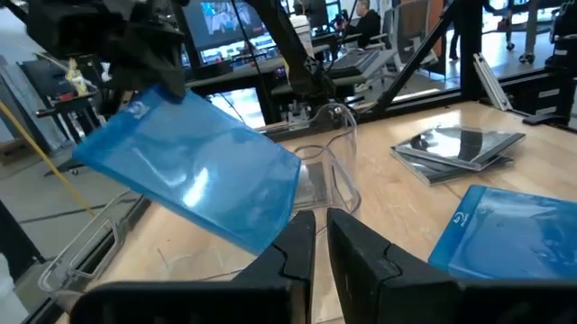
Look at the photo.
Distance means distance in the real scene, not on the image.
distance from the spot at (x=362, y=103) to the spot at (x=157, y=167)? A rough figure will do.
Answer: The spot at (x=157, y=167) lies at a distance from the spot at (x=362, y=103) of about 602 millimeters.
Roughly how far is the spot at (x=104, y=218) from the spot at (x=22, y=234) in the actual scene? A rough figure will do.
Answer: The spot at (x=22, y=234) lies at a distance from the spot at (x=104, y=218) of about 2202 millimeters.
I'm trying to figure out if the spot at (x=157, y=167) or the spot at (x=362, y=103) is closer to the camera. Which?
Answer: In the depth comparison of the spot at (x=157, y=167) and the spot at (x=362, y=103), the closer one is the spot at (x=157, y=167).
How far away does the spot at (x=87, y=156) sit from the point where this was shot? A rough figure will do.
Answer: The spot at (x=87, y=156) sits 215 millimeters from the camera.
